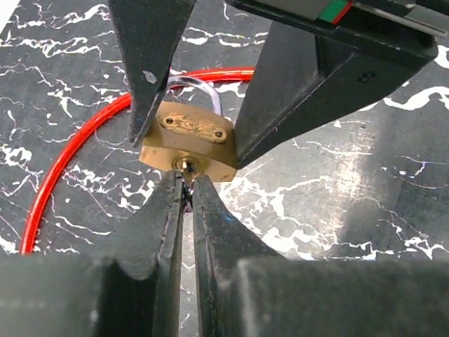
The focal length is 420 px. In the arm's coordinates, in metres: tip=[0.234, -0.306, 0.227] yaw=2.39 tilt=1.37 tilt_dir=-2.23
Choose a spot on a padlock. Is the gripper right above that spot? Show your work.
Padlock: pixel (188, 144)
Going straight down, the gripper lands at: (303, 267)
Gap right in the image ≈ 0.001 m
Gap up in the image ≈ 0.013 m
Image right, in the arm's axes = (cos(yaw), sin(yaw)) = (cos(2.39), sin(2.39)) = (-0.731, 0.683)
Image up, in the arm's axes = (-sin(yaw), cos(yaw)) = (-0.683, -0.731)
Move = gap right × image right + gap up × image up = 0.001 × (-0.731, 0.683) + 0.013 × (-0.683, -0.731) = (-0.010, -0.009) m
New position = tip + move = (0.234, -0.306) + (-0.010, -0.009) = (0.224, -0.315) m
Distance to move = √((-0.010)² + (-0.009)²) = 0.013 m
Lined up (within 0.02 m)? 0.013 < 0.02, so yes
